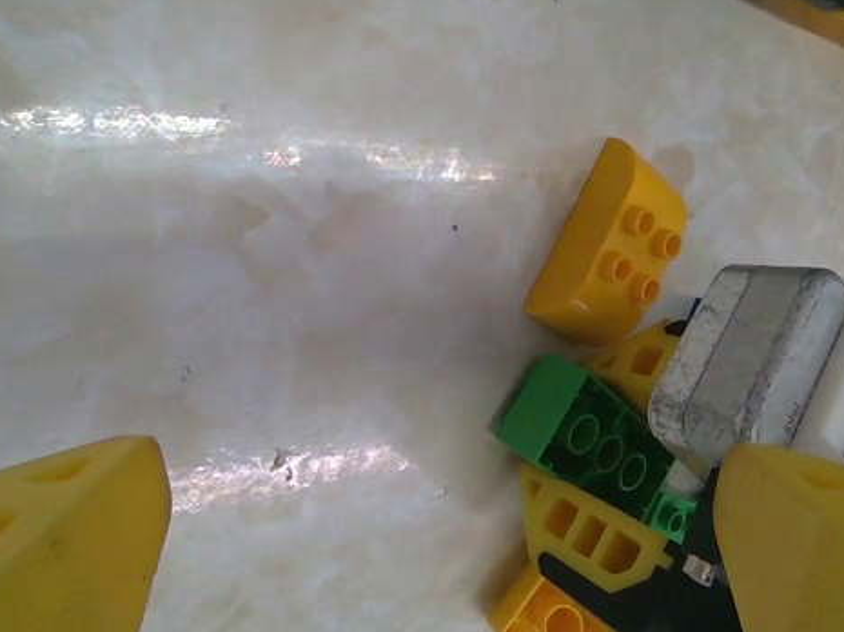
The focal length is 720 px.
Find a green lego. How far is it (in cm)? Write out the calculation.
Pixel: (567, 420)
Opposite edges: (519, 392), (664, 479)
Span in pixels = √((664 - 519)² + (479 - 392)²) = 169 px
Physical span ≈ 5.2 cm
Depth = focal length × physical span / span in pixels = 720 × 5.2 / 169 = 22.2 cm
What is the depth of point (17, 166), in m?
0.144
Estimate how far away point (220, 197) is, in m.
0.168
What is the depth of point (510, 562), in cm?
24.5
